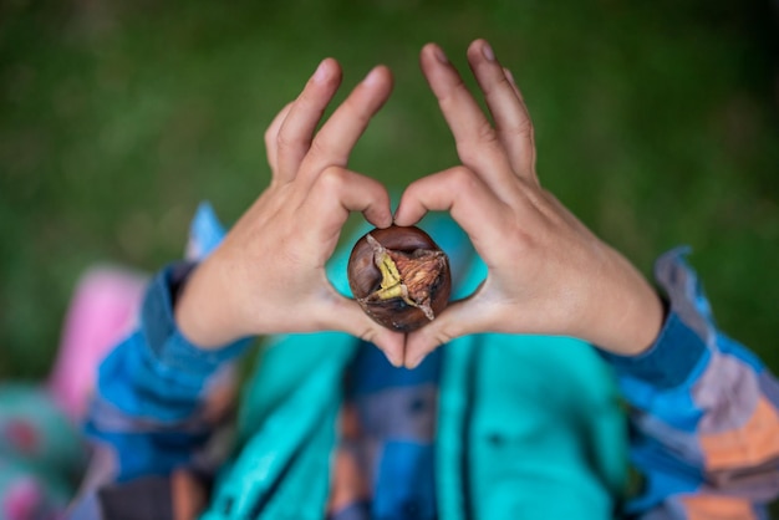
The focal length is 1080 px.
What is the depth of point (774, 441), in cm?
46.2
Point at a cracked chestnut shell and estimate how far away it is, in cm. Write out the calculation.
Location: (400, 278)
Edge pixels: (365, 235), (433, 317)
Size in the image = sqrt((433 - 365)^2 + (317 - 235)^2) = 107 px
Real size: about 3.6 cm
Depth = focal length * real size / size in the image = 1080 * 3.6 / 107 = 36.3 cm
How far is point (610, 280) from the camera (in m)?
0.408
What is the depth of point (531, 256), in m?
0.370
